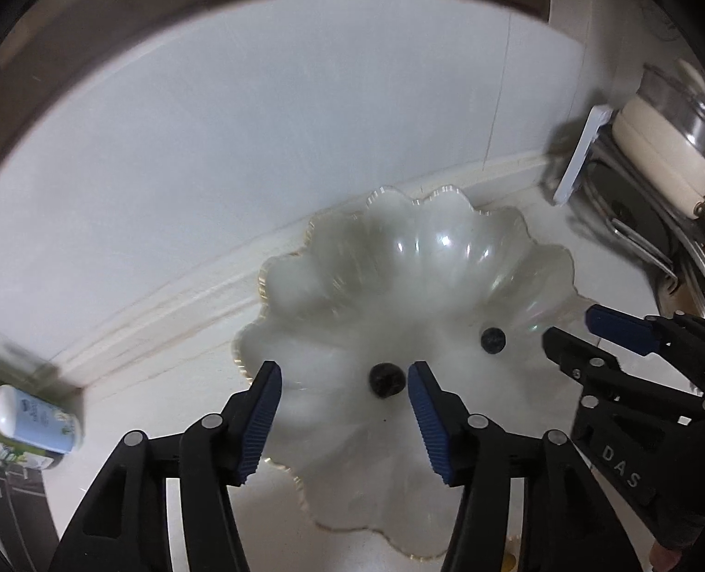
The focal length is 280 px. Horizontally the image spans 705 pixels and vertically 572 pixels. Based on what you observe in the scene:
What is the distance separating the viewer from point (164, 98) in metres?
0.112

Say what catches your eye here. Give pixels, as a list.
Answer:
- scalloped pearly glass dish (440, 239)
- bottle (28, 420)

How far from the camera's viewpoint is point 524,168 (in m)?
0.312

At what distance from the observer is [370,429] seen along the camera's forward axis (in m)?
0.199

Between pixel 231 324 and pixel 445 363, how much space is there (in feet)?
0.677

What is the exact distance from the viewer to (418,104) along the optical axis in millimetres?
199

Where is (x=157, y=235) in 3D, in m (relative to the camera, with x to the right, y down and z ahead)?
(-0.152, -0.041, 0.182)

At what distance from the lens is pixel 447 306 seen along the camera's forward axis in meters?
0.253

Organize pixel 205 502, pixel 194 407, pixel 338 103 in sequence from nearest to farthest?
pixel 205 502 < pixel 338 103 < pixel 194 407

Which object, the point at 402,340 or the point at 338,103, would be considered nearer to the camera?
the point at 338,103

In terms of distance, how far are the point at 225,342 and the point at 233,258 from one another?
0.085 metres

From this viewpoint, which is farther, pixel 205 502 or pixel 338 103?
pixel 338 103

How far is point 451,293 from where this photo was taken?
0.845 ft

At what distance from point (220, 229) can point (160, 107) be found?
0.375 ft

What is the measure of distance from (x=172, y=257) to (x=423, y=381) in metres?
0.216

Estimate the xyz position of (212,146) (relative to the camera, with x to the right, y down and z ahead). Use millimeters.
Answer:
(-92, -93, 155)

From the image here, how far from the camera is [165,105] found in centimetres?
11.6

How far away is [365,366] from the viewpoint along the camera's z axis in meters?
0.229
